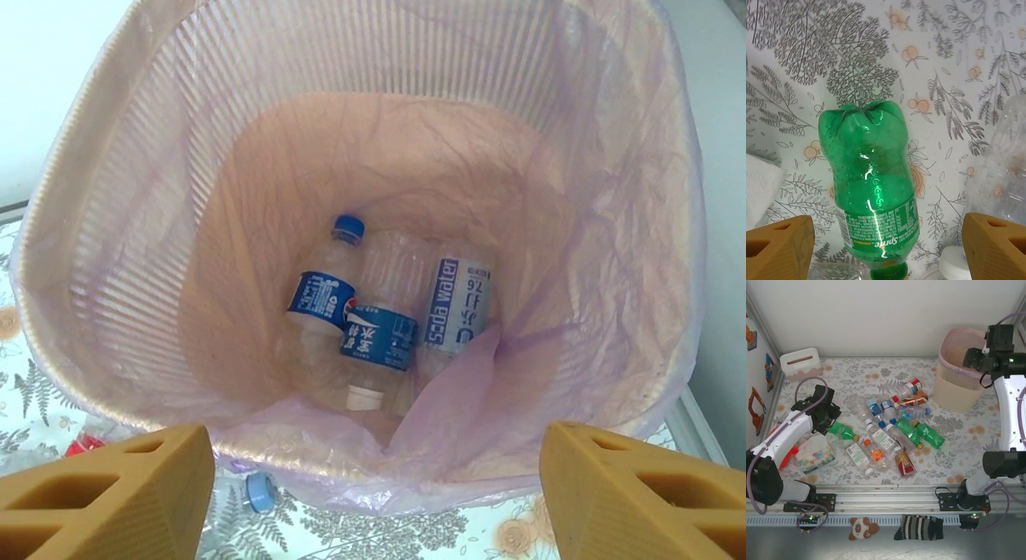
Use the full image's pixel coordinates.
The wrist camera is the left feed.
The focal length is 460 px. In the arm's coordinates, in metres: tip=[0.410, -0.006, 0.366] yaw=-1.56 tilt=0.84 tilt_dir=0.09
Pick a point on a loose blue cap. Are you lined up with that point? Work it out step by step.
Loose blue cap: at (259, 491)
Going straight down, the gripper lands at: (392, 451)
Error right in the image ≈ -0.128 m
Error up in the image ≈ -0.027 m
Image right, in the arm's axes = (cos(yaw), sin(yaw)) = (cos(-1.56), sin(-1.56)) = (0.011, -1.000)
Image up, in the arm's axes = (-sin(yaw), cos(yaw)) = (1.000, 0.011)
Move = error right × image right + error up × image up = -0.128 × (0.011, -1.000) + (-0.027) × (1.000, 0.011) = (-0.028, 0.128) m
Goal = tip + move = (0.410, -0.006) + (-0.028, 0.128) = (0.382, 0.122) m
Length of the move = √((-0.028)² + 0.128²) = 0.131 m
Lined up (within 0.02 m)? 0.131 ≥ 0.02, so no
